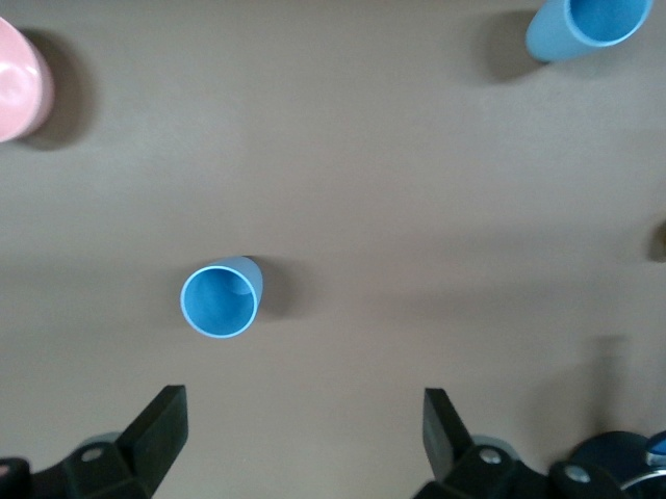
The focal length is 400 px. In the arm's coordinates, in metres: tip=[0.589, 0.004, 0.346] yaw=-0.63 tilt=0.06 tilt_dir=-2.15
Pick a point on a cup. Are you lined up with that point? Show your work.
Cup: pixel (221, 295)
Spot straight below the gripper: (323, 249)
Error right in the image: about -0.124 m
Error up in the image: about -0.050 m
Image right, in the arm's axes = (cos(yaw), sin(yaw)) = (cos(-0.63), sin(-0.63)) = (0.808, -0.589)
Image up, in the arm's axes = (-sin(yaw), cos(yaw)) = (0.589, 0.808)
Move = error right * image right + error up * image up = -0.124 * (0.808, -0.589) + (-0.050) * (0.589, 0.808) = (-0.130, 0.033) m
Goal = tip + move = (0.589, 0.004) + (-0.130, 0.033) = (0.459, 0.037) m
Length of the move = sqrt((-0.130)^2 + 0.033^2) = 0.134 m
Lined up (within 0.02 m)? 0.134 >= 0.02, so no
